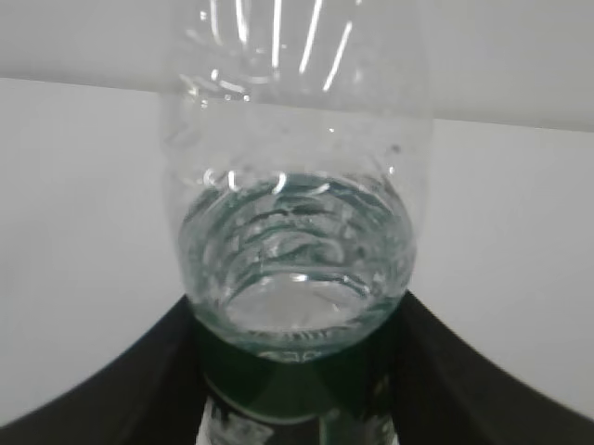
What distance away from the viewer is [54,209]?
0.356 metres

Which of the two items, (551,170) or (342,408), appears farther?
(551,170)

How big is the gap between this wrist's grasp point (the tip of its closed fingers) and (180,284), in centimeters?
18.0

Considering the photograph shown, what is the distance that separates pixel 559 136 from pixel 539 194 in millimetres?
102

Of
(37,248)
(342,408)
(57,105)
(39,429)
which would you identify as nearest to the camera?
(39,429)

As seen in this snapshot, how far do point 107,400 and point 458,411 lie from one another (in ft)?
0.173

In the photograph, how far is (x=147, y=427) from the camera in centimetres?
7.1

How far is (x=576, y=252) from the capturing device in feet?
0.949

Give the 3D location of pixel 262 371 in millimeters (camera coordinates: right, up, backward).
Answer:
(-7, -31, -84)

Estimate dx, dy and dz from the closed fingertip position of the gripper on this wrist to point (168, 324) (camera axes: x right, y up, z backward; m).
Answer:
(-0.026, 0.001, 0.026)

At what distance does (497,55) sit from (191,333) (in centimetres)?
38.0

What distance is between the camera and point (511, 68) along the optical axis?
390 mm

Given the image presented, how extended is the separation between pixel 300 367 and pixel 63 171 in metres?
0.386

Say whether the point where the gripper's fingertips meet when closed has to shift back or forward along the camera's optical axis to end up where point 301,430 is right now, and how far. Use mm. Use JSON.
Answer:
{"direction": "back", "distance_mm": 33}

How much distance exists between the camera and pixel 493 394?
2.78 inches

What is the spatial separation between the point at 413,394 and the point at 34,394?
212 millimetres

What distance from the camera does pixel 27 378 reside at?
0.235 metres

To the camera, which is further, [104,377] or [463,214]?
[463,214]

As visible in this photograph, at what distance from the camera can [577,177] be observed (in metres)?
0.357

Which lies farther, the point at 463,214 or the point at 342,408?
the point at 463,214

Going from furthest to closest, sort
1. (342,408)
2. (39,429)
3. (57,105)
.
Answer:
(57,105) > (342,408) > (39,429)

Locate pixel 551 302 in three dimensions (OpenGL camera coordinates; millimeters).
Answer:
(142, -54, -258)

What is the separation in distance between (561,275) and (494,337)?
0.070m

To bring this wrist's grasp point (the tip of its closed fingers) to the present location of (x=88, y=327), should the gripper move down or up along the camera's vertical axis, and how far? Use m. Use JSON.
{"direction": "down", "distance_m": 0.044}

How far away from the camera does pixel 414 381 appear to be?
0.091 meters

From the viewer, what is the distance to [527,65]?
0.385m

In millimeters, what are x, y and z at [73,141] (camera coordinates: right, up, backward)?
(-221, 63, -451)
